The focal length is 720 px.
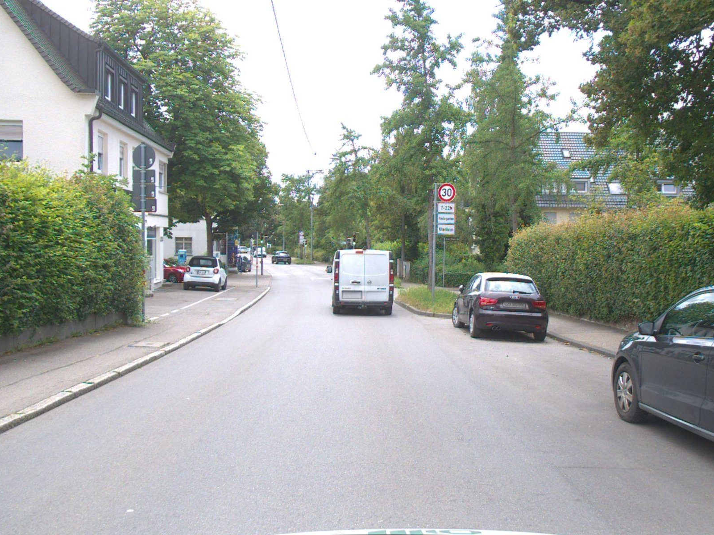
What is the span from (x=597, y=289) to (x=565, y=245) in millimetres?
2773

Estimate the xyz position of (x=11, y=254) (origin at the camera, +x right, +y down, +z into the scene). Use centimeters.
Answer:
(-499, -18, 1064)

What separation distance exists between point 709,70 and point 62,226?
1034 cm

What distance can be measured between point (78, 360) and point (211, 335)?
5025 millimetres

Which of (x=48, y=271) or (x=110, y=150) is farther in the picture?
(x=110, y=150)

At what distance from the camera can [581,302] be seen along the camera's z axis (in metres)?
19.7

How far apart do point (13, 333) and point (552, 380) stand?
8132 millimetres

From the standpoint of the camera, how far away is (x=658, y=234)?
47.9 ft

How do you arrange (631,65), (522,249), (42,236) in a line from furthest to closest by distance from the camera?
(522,249) → (42,236) → (631,65)

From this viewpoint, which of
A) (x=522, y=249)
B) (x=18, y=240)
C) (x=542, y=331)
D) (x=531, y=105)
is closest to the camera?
(x=18, y=240)

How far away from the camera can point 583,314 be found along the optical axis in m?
20.3

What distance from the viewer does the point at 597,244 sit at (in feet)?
59.4

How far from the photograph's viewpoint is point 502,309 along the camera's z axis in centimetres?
1549

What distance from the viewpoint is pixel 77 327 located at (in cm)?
1411

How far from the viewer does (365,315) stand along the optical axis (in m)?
21.7

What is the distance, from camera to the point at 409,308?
24.9 metres

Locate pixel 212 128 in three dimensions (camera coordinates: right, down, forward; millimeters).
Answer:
(-7726, -7104, 38854)

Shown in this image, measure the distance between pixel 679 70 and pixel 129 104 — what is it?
25809 millimetres

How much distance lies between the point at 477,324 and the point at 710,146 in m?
7.61

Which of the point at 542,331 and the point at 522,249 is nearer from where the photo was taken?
the point at 542,331

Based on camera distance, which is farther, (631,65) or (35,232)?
(35,232)

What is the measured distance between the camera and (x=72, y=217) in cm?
1274

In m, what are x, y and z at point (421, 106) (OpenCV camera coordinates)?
(2.57, -6.09, 28.55)
